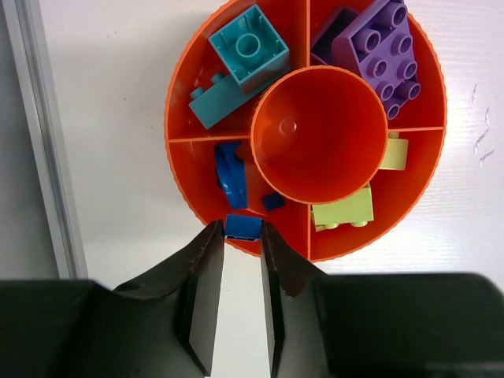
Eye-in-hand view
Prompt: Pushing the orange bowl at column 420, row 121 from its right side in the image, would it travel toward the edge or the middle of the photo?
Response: the middle

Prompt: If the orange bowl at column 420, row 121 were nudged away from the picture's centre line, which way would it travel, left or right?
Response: right

